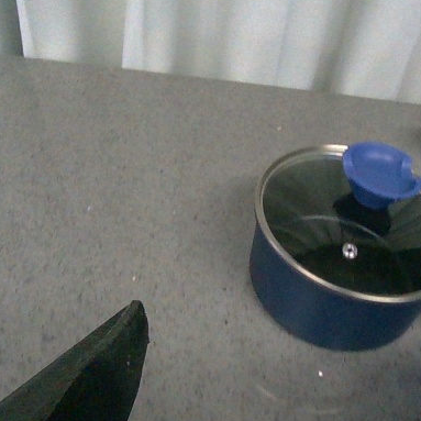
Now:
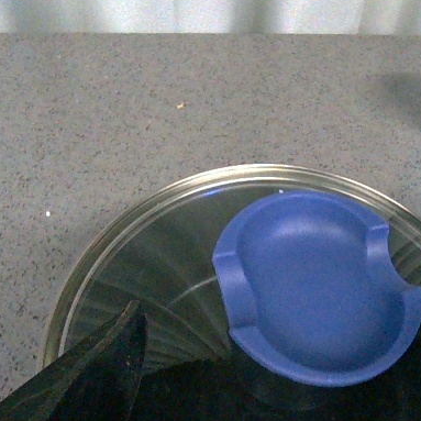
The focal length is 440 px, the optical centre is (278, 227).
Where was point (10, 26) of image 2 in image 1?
[170, 70]
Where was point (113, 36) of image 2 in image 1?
[233, 83]
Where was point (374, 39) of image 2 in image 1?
[407, 105]
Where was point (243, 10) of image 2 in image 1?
[320, 76]
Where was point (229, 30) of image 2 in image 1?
[309, 88]
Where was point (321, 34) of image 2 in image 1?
[370, 98]
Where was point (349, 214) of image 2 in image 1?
[396, 156]
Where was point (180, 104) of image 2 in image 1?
[279, 128]
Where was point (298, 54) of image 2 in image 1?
[354, 108]
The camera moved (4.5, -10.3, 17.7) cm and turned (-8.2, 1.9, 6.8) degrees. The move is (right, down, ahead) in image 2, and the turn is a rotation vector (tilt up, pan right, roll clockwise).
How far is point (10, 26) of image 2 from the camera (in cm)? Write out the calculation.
Same point in image 1: (170, 70)
Lens distortion: small
Corrected for the turn = (170, 70) rotated by (8.2, -1.9, -6.8) degrees = (124, 9)
Shift in x = 124 - 10 = 114 px
Pixels from centre = 124 - 278 = -154 px
Depth = (focal length · move right - pixels from centre · move ahead) / shift = (440 · 4.5 - (-154) · 17.7) / 114 = (1980 - (-2725.8)) / 114 = 4705.8 / 114 = 41.3 cm
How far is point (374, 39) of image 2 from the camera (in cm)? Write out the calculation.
Same point in image 1: (407, 105)
Lens distortion: small
Corrected for the turn = (407, 105) rotated by (8.2, -1.9, -6.8) degrees = (378, 21)
Shift in y = 21 - 39 = -18 px
Pixels from centre = 21 - 227 = -206 px
Depth = (focal length · move down - pixels from centre · move ahead) / shift = (440 · (-10.3) - (-206) · 17.7) / (-18) = (-4532 - (-3646.2)) / (-18) = -885.8 / (-18) = 49.2 cm
